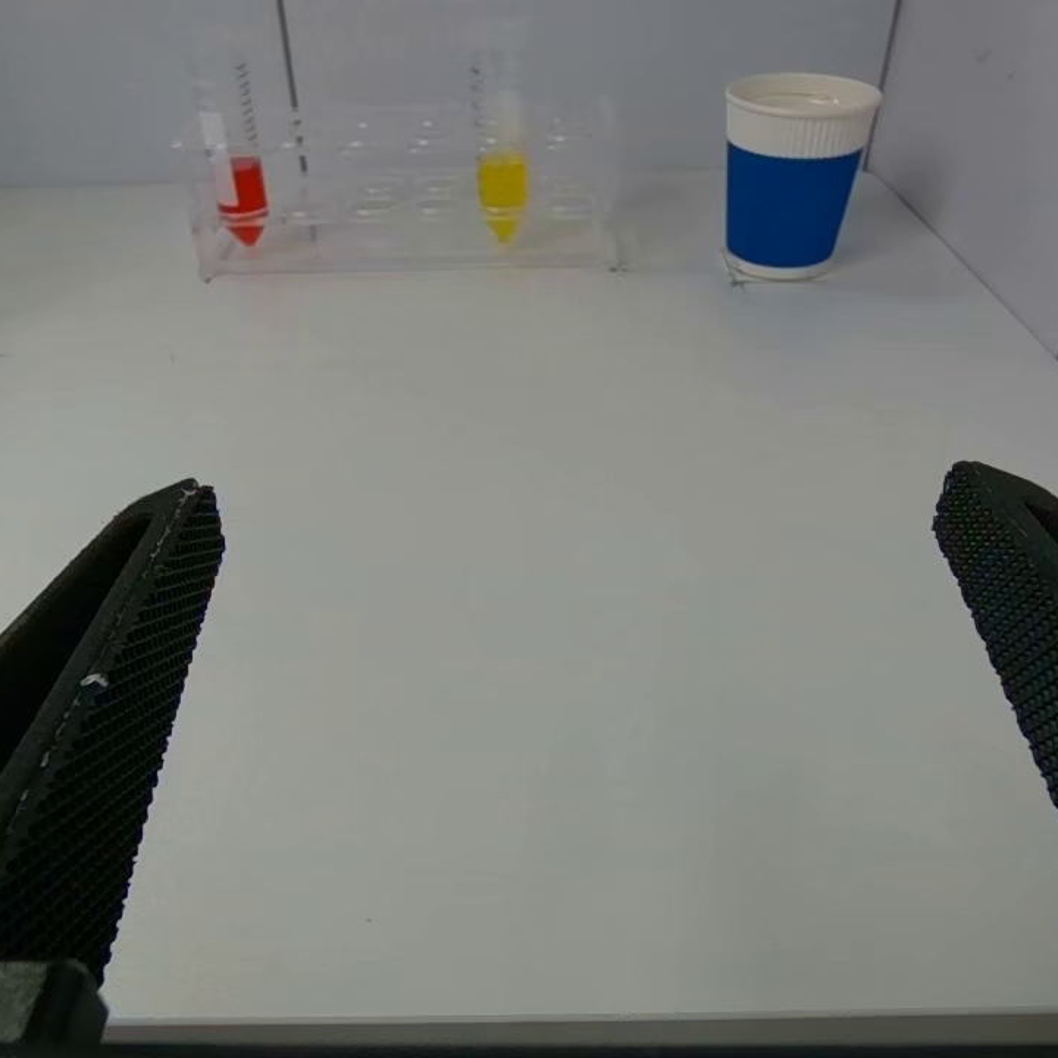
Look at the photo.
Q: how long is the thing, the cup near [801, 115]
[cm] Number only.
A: 11.0
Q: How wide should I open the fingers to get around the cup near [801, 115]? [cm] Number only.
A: 6.3
